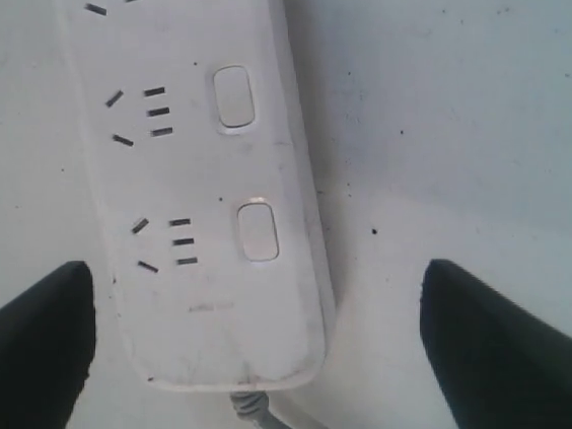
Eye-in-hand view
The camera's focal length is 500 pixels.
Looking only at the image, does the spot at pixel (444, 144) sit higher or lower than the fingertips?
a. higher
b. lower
a
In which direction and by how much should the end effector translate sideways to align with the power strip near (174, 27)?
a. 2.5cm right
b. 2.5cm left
b
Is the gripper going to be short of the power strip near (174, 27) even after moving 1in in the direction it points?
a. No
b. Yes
b
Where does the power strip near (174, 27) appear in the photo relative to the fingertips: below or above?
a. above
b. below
a
